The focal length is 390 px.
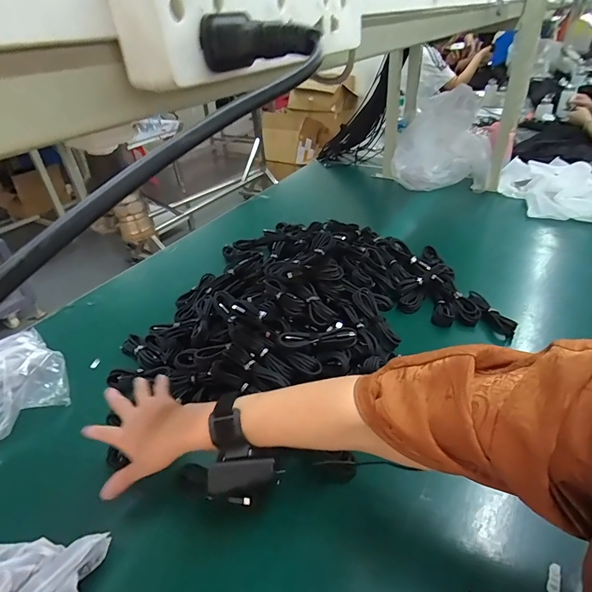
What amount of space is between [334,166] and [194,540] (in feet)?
4.110

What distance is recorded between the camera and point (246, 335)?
543 millimetres

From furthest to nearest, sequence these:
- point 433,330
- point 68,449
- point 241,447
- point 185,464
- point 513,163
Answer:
1. point 513,163
2. point 433,330
3. point 68,449
4. point 185,464
5. point 241,447

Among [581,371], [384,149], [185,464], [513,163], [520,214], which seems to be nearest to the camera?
[581,371]

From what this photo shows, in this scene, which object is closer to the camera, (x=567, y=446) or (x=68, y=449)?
(x=567, y=446)

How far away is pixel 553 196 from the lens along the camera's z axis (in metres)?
1.048

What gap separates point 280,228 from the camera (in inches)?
39.68

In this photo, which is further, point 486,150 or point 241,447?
point 486,150

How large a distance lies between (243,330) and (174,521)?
253 mm

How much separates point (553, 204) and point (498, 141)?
11.36 inches

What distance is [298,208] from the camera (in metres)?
1.319

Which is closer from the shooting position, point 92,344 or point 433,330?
point 433,330

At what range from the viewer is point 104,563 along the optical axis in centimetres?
42.8

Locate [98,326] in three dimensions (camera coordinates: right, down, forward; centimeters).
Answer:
(-46.2, 7.2, 90.6)

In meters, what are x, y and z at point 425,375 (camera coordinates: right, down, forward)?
(0.108, 0.066, 0.321)

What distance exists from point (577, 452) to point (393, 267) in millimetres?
563

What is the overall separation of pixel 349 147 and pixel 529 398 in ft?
4.495

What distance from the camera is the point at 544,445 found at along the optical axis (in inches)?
9.97

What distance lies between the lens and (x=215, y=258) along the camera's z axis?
116.9 cm

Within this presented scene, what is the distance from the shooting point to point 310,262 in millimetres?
696

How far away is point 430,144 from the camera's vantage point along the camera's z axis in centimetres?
117.4

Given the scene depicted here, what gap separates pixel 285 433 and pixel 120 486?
0.209 metres

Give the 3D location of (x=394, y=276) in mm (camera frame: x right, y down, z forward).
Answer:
(197, -39, 773)
